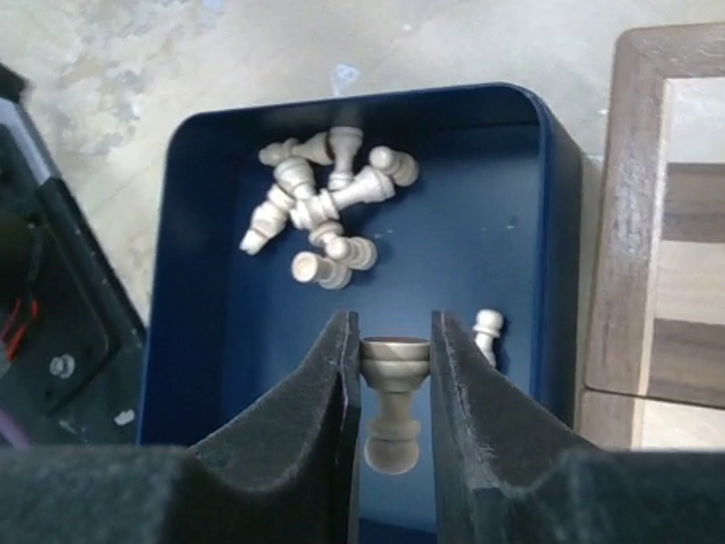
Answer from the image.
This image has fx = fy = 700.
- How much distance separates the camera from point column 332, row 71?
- Somewhere near 363mm.
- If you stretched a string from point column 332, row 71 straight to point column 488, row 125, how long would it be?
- About 97mm, straight-line.
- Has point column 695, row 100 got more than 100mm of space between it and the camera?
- Yes.
